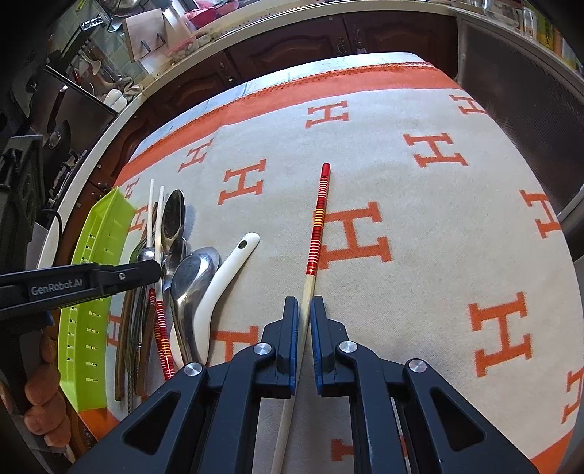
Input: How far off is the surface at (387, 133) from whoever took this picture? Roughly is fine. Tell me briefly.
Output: Maybe 176 mm.
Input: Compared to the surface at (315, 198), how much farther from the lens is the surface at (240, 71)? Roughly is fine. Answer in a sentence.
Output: The surface at (240, 71) sits 372 mm further back.
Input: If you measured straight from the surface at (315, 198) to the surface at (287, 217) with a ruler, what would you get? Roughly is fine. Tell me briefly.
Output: Estimated: 25 mm.
